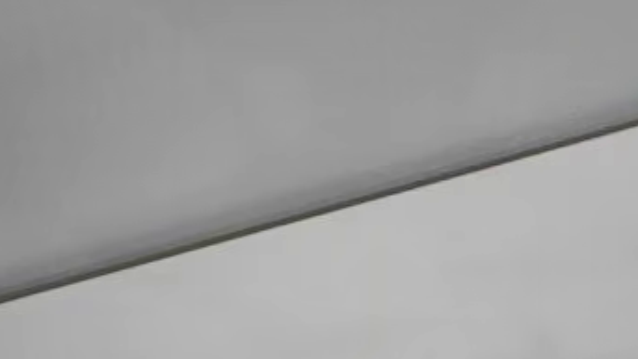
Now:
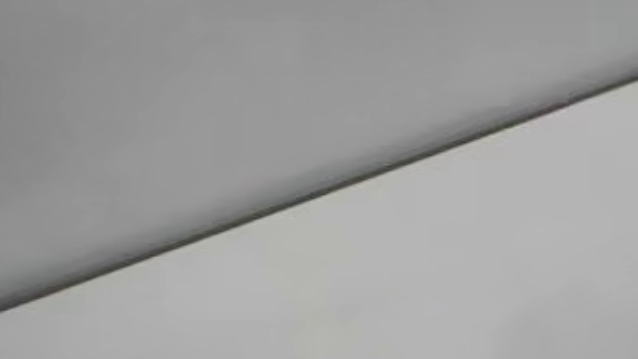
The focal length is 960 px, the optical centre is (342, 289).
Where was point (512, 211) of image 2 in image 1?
[518, 246]
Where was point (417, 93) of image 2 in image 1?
[426, 114]
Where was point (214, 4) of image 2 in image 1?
out of view
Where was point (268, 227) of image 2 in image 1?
[257, 245]
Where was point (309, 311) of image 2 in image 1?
[295, 337]
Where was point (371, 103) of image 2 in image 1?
[377, 119]
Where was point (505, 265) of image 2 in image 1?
[507, 303]
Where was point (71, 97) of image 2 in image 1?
[52, 83]
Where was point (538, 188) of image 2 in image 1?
[547, 225]
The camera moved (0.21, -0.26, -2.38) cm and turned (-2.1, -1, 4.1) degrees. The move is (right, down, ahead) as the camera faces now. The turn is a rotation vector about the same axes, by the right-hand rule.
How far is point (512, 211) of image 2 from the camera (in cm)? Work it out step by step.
Match in image 1: (518, 246)
Lens distortion: small
Corrected for the turn = (518, 246) rotated by (2.1, 1, -4.1) degrees = (531, 197)
Shift in x = 531 - 512 = 19 px
Pixels from centre = 531 - 342 = 189 px
Depth = (focal length × move right - pixels from centre × move ahead) / shift = (960 × 0.21 - 189 × (-2.38)) / 19 = (201.6 - (-449.82)) / 19 = 651.42 / 19 = 34.3 cm
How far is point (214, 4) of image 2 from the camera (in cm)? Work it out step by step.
Match in image 1: out of view, so can't triangulate
Depth by eye ≈ 25.0 cm
